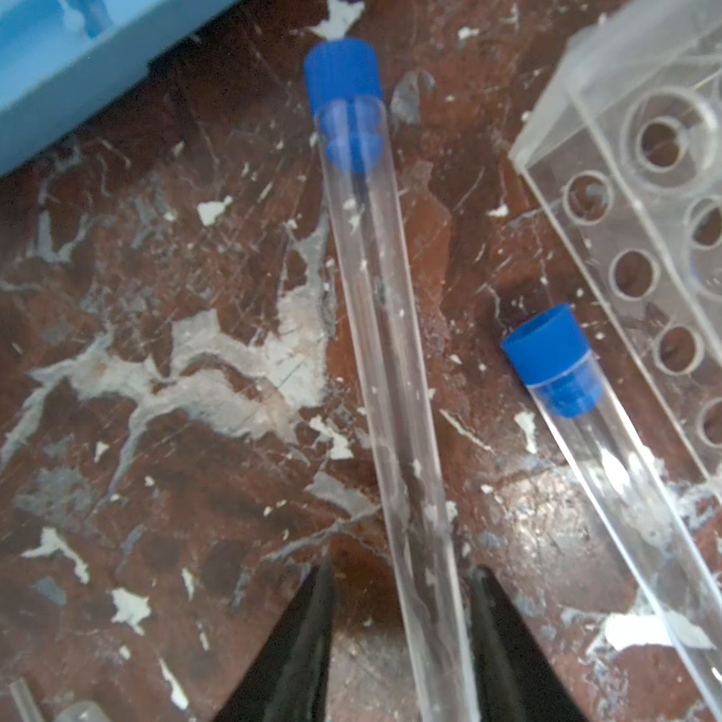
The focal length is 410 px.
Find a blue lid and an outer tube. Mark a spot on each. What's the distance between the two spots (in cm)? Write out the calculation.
Blue lid: at (545, 347), depth ≈ 8.6 cm
Outer tube: at (345, 91), depth ≈ 8.4 cm
Offset across the image ≈ 6.5 cm
Depth offset = 8.6 − 8.4 = 0.2 cm
Distance = √(offset across the image² + depth offset²) = √(6.5² + 0.2²) = 6.5 cm
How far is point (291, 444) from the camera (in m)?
0.100
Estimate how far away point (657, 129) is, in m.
0.092
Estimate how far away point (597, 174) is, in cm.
9.3
